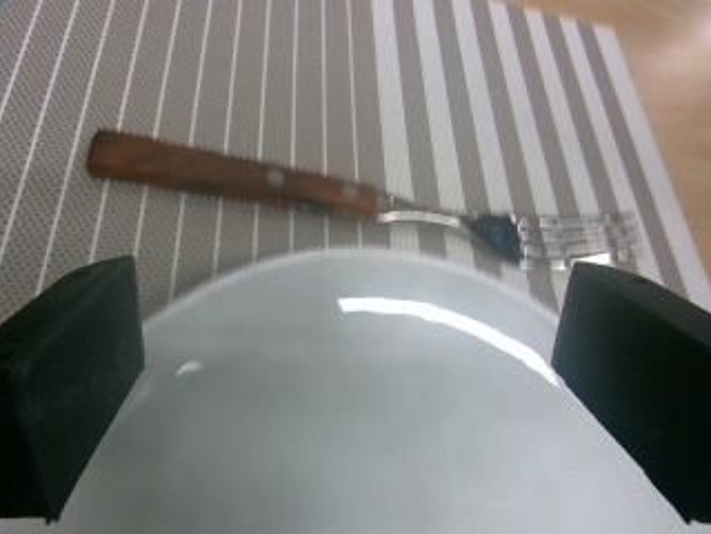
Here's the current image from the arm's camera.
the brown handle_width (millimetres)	14
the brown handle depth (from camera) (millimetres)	164
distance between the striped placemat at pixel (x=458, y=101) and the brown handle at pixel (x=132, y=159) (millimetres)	145
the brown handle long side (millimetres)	101
